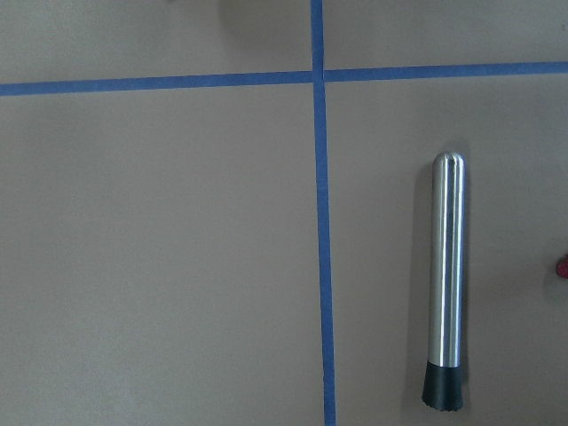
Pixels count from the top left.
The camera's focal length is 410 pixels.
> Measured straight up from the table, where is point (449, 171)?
about 0.7 inches
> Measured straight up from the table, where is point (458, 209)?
about 0.7 inches
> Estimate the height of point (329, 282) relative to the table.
about 0.0 inches
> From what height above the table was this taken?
about 13.7 inches
